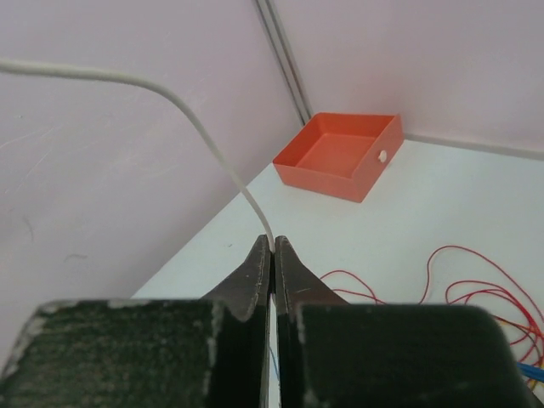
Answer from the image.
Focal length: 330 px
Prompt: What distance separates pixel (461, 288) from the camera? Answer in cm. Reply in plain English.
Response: From where the picture was taken, pixel (461, 288) is about 41.5cm away.

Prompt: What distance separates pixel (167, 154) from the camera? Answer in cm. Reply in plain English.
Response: From where the picture was taken, pixel (167, 154) is about 66.4cm away.

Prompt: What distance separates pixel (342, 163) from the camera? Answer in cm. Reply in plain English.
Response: From where the picture was taken, pixel (342, 163) is about 68.0cm away.

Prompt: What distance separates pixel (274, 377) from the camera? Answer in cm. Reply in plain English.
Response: From where the picture was taken, pixel (274, 377) is about 9.8cm away.

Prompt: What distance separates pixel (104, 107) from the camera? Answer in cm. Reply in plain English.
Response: From where the picture was taken, pixel (104, 107) is about 56.8cm away.

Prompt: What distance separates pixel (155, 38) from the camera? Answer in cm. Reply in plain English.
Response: From where the picture was taken, pixel (155, 38) is about 58.8cm away.

